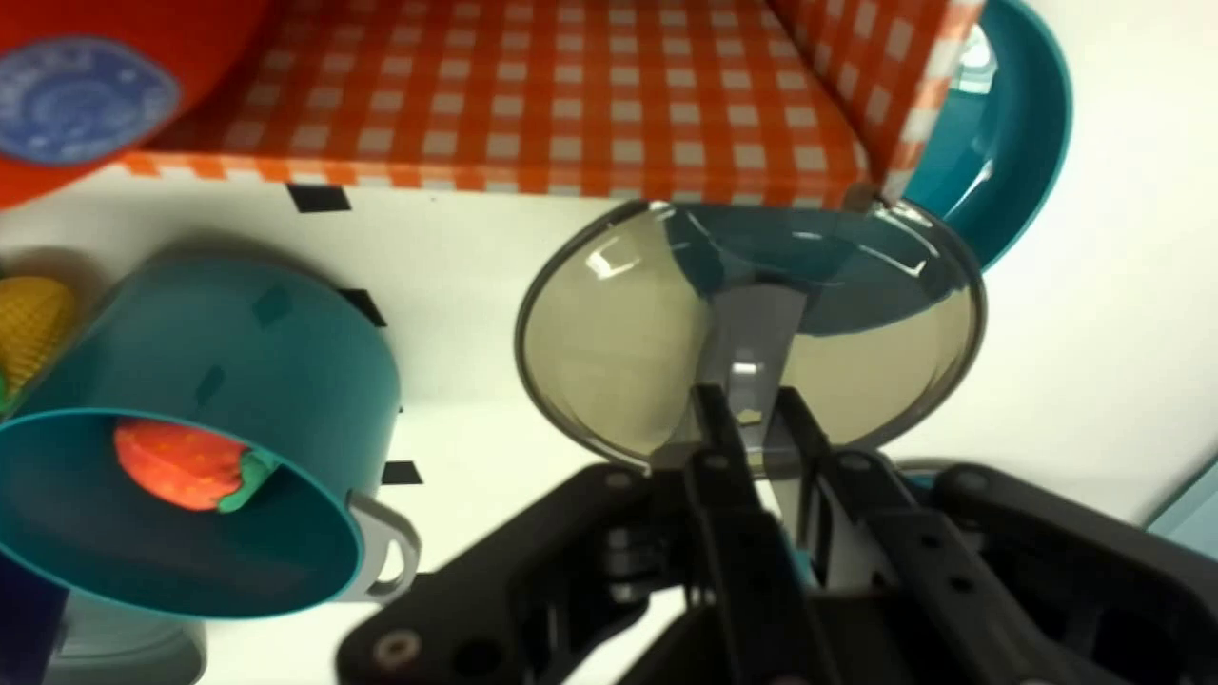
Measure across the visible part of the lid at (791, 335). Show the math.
Actual span: about 10.7 cm
Edge pixels: (517, 335), (981, 335)
Span in the image = 981 - 517 = 464 px
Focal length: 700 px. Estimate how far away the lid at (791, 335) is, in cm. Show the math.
Distance = focal length * actual span / span in the image = 700 * 10.7 / 464 = 16.1 cm
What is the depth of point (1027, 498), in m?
0.115
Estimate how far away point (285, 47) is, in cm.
13.6
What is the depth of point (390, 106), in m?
0.129
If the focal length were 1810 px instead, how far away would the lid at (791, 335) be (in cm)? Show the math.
Distance = focal length * actual span / span in the image = 1810 * 10.7 / 464 = 41.7 cm
